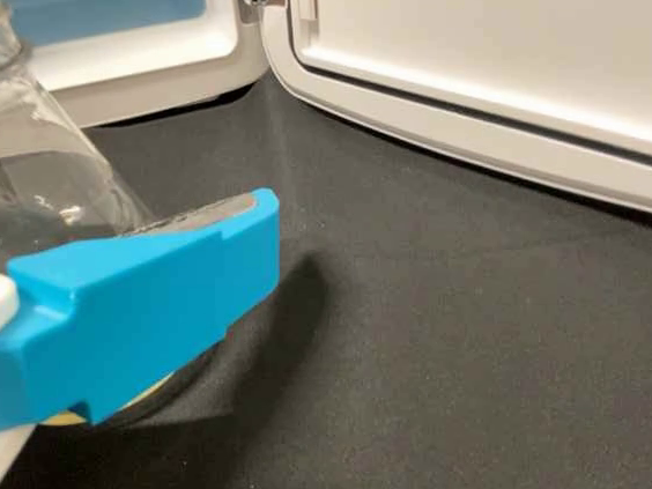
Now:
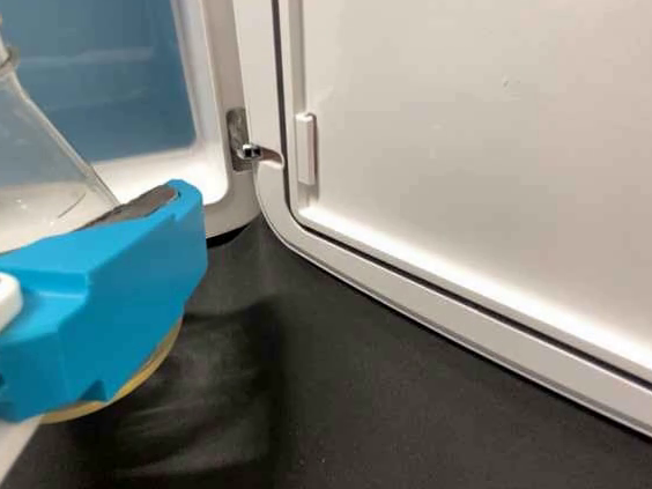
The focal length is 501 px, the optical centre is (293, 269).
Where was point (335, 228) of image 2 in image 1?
[336, 61]
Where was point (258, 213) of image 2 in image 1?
[266, 67]
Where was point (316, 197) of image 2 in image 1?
[317, 34]
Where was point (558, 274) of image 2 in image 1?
[528, 60]
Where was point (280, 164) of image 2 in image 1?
[284, 6]
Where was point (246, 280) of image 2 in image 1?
[256, 123]
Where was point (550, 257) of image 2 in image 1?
[521, 44]
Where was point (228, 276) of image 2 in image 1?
[239, 122]
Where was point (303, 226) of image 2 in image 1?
[307, 66]
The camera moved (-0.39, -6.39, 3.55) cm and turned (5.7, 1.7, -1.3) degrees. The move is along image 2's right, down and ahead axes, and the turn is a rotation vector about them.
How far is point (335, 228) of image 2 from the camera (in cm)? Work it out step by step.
In image 1: (336, 61)
Lens distortion: small
With the camera's turn undone = (336, 61) rotated by (-5.7, -1.7, 1.3) degrees = (324, 118)
Disparity in y = 118 - 228 = -110 px
Pixels from centre = 118 - 269 = -151 px
Depth = (focal length * move down - pixels from centre * move ahead) / disparity = (501 * (-6.39) - (-151) * 3.55) / (-110) = (-3201.39 - (-536.05)) / (-110) = -2665.34 / (-110) = 24.2 cm
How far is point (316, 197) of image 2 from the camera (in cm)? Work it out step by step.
In image 1: (317, 34)
Lens distortion: small
With the camera's turn undone = (317, 34) rotated by (-5.7, -1.7, 1.3) degrees = (306, 93)
Disparity in y = 93 - 197 = -104 px
Pixels from centre = 93 - 269 = -176 px
Depth = (focal length * move down - pixels from centre * move ahead) / disparity = (501 * (-6.39) - (-176) * 3.55) / (-104) = (-3201.39 - (-624.8)) / (-104) = -2576.59 / (-104) = 24.8 cm
